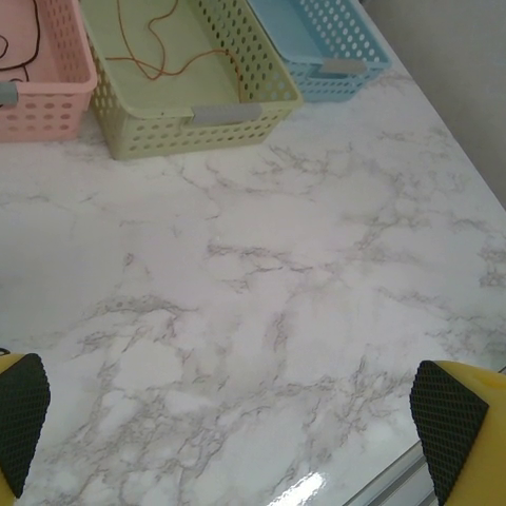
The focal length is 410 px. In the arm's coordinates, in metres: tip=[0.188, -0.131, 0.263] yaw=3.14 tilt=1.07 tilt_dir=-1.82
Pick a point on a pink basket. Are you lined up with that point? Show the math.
Pink basket: pixel (43, 108)
Spot straight below the gripper: (90, 444)
Gap right in the picture ≈ -0.088 m
Gap up in the picture ≈ 0.250 m
Picture right, in the arm's axes = (cos(yaw), sin(yaw)) = (cos(3.14), sin(3.14)) = (-1.000, 0.002)
Picture up, in the arm's axes = (-sin(yaw), cos(yaw)) = (-0.002, -1.000)
Move = gap right * picture right + gap up * picture up = -0.088 * (-1.000, 0.002) + 0.250 * (-0.002, -1.000) = (0.087, -0.250) m
Target = tip + move = (0.188, -0.131) + (0.087, -0.250) = (0.275, -0.381) m
Length of the move = sqrt(0.087^2 + (-0.250)^2) = 0.265 m
Lined up (within 0.02 m)? 0.265 >= 0.02, so no
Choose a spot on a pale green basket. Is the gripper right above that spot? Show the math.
Pale green basket: pixel (191, 111)
Spot straight below the gripper: (90, 444)
Gap right in the picture ≈ 0.033 m
Gap up in the picture ≈ 0.273 m
Picture right, in the arm's axes = (cos(yaw), sin(yaw)) = (cos(3.14), sin(3.14)) = (-1.000, 0.002)
Picture up, in the arm's axes = (-sin(yaw), cos(yaw)) = (-0.002, -1.000)
Move = gap right * picture right + gap up * picture up = 0.033 * (-1.000, 0.002) + 0.273 * (-0.002, -1.000) = (-0.034, -0.273) m
Target = tip + move = (0.188, -0.131) + (-0.034, -0.273) = (0.154, -0.404) m
Length of the move = sqrt((-0.034)^2 + (-0.273)^2) = 0.275 m
Lined up (within 0.02 m)? 0.275 >= 0.02, so no
